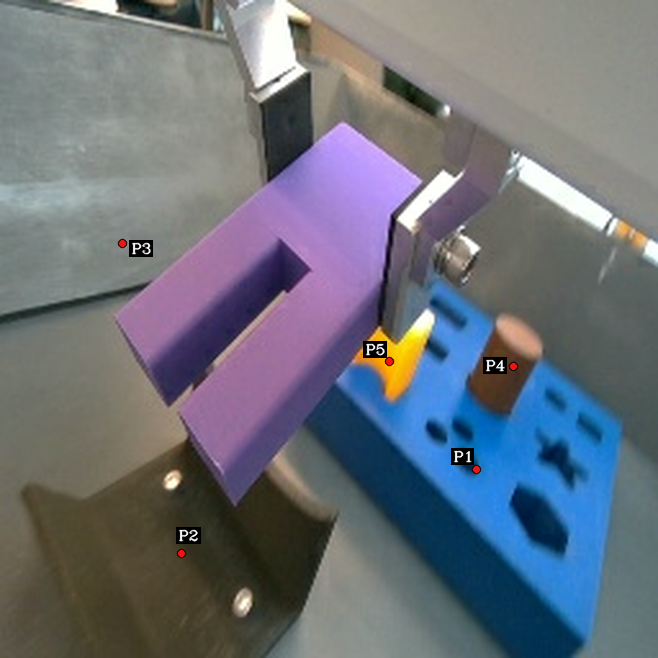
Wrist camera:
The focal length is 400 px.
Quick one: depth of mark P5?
12.5 in
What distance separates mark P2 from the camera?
9.3 in
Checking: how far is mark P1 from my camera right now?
11.5 in
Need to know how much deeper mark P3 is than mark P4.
2.3 in
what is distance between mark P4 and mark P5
3.9 in
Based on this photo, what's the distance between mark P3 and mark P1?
13.6 in
